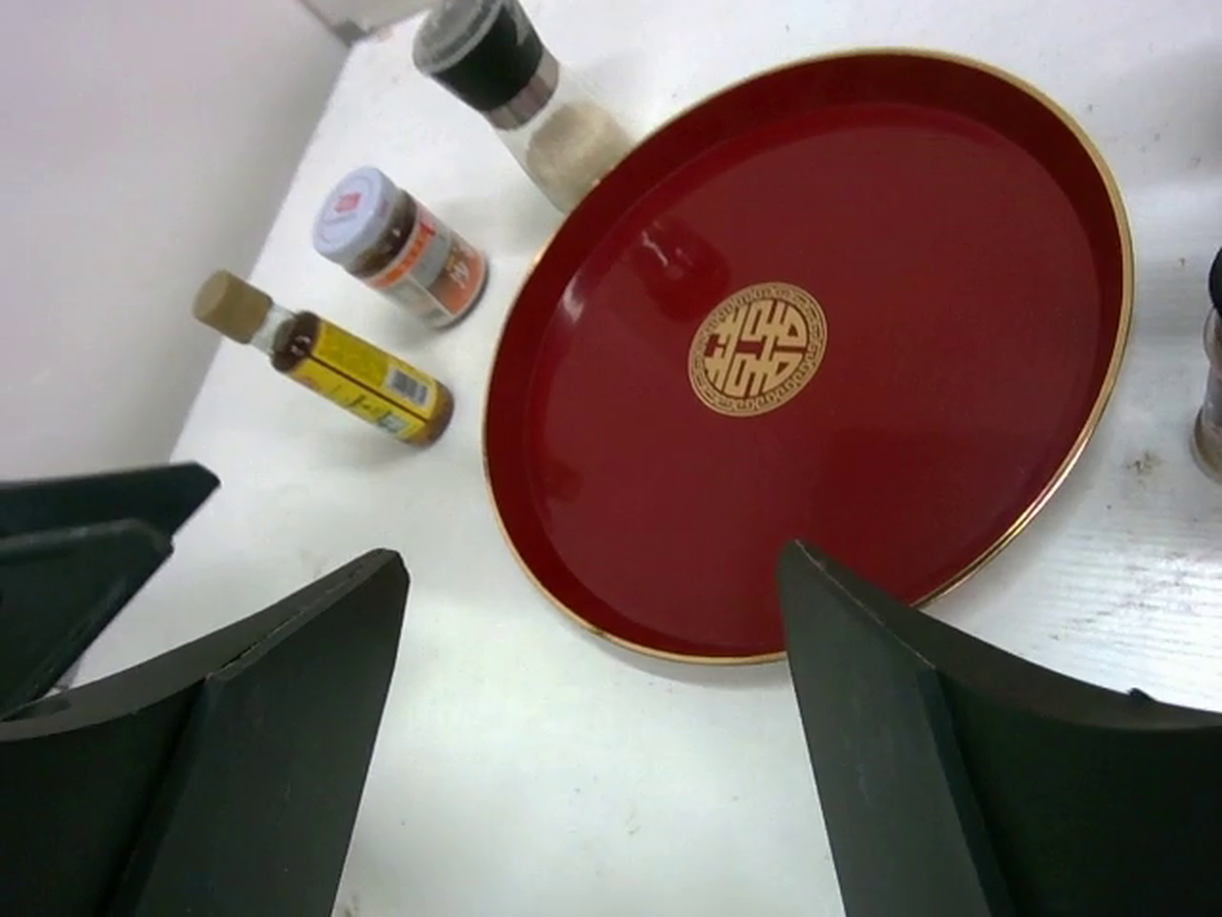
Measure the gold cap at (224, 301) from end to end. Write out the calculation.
Real span ~ 3.7 cm
Opposite edges: (200, 288), (263, 324)
Span in the image = sqrt((263 - 200)**2 + (324 - 288)**2) = 73 px
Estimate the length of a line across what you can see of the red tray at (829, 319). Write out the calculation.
Real span ~ 29.5 cm
Opposite edges: (487, 470), (1127, 232)
Span in the image = sqrt((1127 - 487)**2 + (470 - 232)**2) = 683 px
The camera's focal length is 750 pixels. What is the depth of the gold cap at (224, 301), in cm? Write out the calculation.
Distance = focal length * real span / span in the image = 750 * 3.7 / 73 = 38.0 cm
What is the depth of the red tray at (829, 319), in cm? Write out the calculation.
Distance = focal length * real span / span in the image = 750 * 29.5 / 683 = 32.4 cm
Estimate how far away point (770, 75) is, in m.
0.386
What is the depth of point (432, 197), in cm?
58.2
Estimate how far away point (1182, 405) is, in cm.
25.5
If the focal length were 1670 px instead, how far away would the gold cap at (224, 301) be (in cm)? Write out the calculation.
Distance = focal length * real span / span in the image = 1670 * 3.7 / 73 = 84.6 cm
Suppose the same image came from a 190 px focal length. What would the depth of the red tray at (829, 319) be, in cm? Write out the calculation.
Distance = focal length * real span / span in the image = 190 * 29.5 / 683 = 8.2 cm
